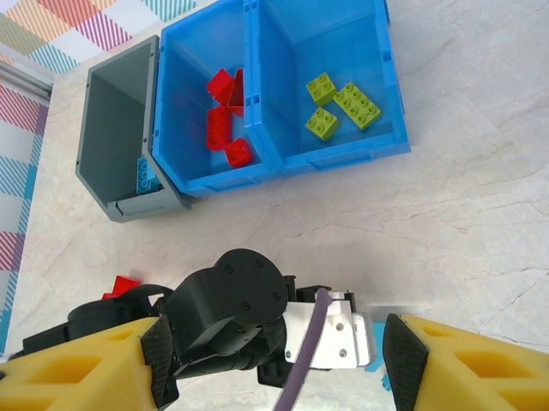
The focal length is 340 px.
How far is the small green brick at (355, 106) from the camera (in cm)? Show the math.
True size ≈ 3.1 cm
Edge pixels: (347, 114), (366, 96)
Apparent size = √((366 - 347)² + (114 - 96)²) = 26 px
Distance from the camera = focal length · true size / apparent size = 340 · 3.1 / 26 = 40.5 cm
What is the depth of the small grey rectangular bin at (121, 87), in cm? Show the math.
True size ≈ 25.7 cm
Edge pixels: (108, 59), (138, 218)
Apparent size = √((138 - 108)² + (218 - 59)²) = 162 px
Distance from the camera = focal length · true size / apparent size = 340 · 25.7 / 162 = 53.9 cm
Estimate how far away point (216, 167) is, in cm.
52.1
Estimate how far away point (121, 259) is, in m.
0.582
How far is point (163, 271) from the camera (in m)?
0.532
